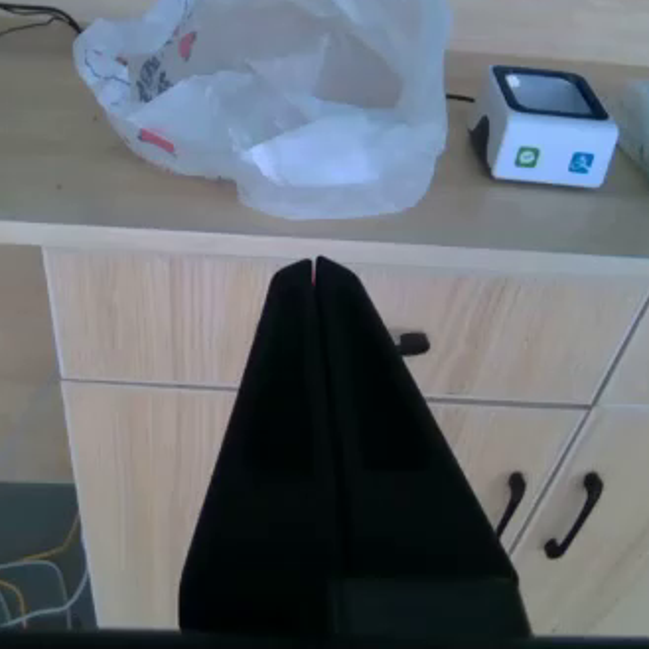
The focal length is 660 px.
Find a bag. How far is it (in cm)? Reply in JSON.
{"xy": [265, 85], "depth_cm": 39.2}
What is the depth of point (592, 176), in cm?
53.9
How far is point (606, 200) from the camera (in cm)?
53.7
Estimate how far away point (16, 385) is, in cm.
117.0
